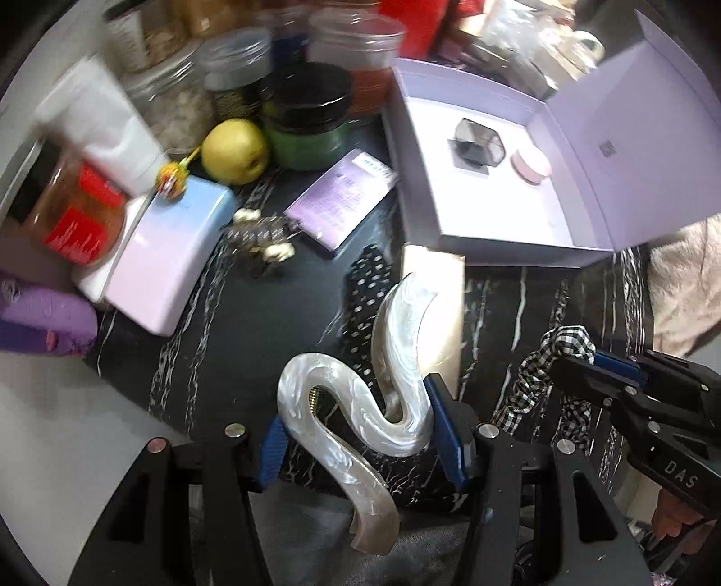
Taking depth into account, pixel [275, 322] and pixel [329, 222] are 8.3cm apart.
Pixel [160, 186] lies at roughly 14.6cm from the camera.
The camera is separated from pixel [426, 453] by 18.9cm.
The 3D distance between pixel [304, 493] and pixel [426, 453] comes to 9.9cm.
